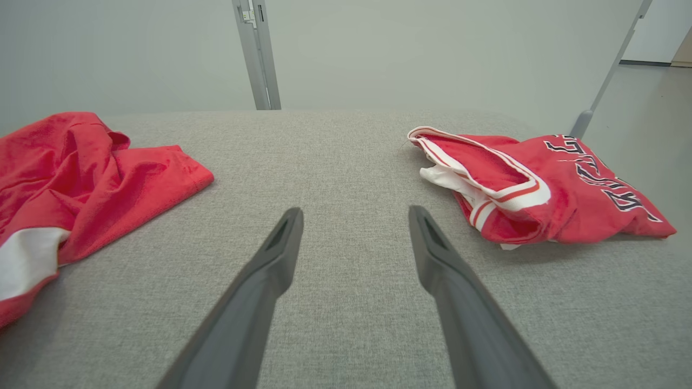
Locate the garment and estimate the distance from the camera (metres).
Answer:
(80, 173), 0.229 metres

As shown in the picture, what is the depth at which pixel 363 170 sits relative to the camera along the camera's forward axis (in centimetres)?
28.7

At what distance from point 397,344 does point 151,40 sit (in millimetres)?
870

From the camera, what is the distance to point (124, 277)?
0.624 ft

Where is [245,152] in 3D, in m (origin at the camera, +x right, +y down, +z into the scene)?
(-0.117, -0.049, 0.316)

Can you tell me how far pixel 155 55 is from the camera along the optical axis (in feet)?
2.231

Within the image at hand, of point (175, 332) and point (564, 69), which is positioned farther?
point (564, 69)

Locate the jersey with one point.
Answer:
(540, 189)

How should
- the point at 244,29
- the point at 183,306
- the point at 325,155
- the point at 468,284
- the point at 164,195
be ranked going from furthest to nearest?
the point at 244,29 > the point at 325,155 > the point at 164,195 > the point at 183,306 > the point at 468,284

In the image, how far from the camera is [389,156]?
311 millimetres

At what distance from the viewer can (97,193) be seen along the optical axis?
0.671ft

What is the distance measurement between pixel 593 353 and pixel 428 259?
0.170 metres

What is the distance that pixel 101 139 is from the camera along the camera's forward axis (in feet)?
0.810

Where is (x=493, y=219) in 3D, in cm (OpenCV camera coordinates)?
(10.6, 1.9, 18.8)

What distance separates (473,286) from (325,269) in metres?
0.140

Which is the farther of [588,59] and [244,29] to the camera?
[588,59]

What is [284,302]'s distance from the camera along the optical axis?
0.179m

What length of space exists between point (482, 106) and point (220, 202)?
2.676 ft

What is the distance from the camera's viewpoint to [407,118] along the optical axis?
0.411 meters
